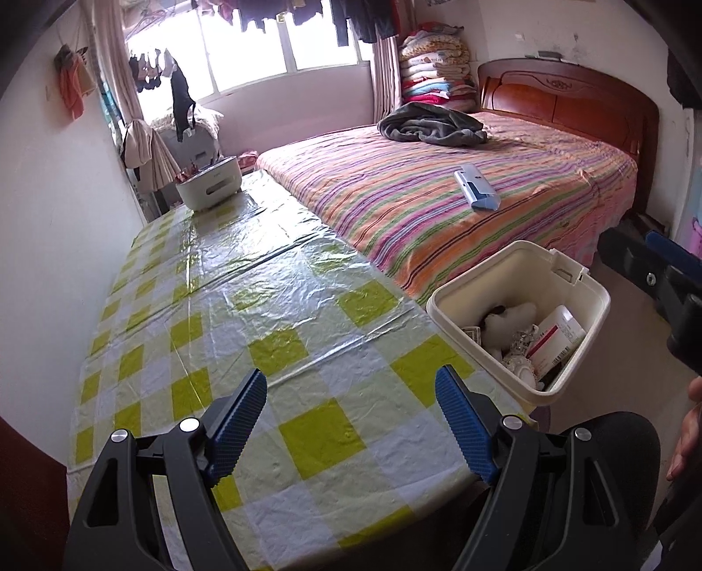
Find the distance between the surface at column 344, row 226 and the camera. I need it in centimeters. Format: JSON
=> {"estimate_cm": 50.6}
At which pixel can you see a white container, and how far away, in centimeters? Format: JSON
=> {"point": [211, 185], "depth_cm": 67.8}
Tell me the distance from the viewpoint to the surface at column 422, row 225. I need it in centimeters. Format: JSON
=> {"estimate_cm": 39.8}
Determine whether the surface at column 190, row 245 or the checked tablecloth near column 263, row 316 is closer to the camera. Format: JSON
=> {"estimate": "checked tablecloth near column 263, row 316"}
